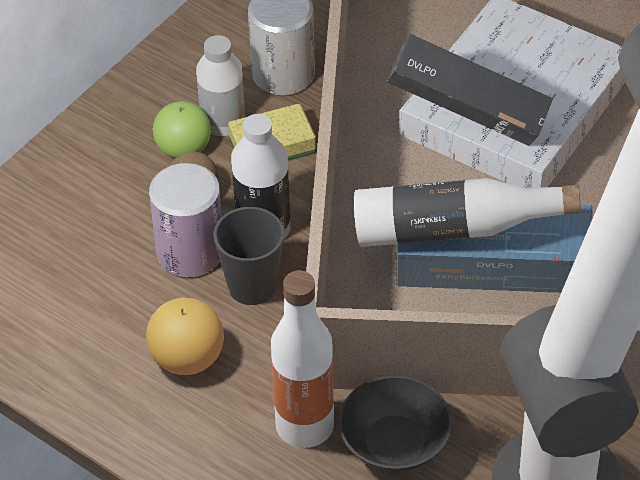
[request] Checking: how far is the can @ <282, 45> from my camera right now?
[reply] 8.3ft
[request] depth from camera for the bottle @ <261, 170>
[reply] 7.7ft
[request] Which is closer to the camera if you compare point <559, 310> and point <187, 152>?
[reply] Point <559, 310>
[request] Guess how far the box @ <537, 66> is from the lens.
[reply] 8.4ft
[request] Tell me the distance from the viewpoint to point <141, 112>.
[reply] 8.4ft
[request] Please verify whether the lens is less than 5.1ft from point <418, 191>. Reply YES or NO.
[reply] NO
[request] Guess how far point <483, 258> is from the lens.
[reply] 7.7ft
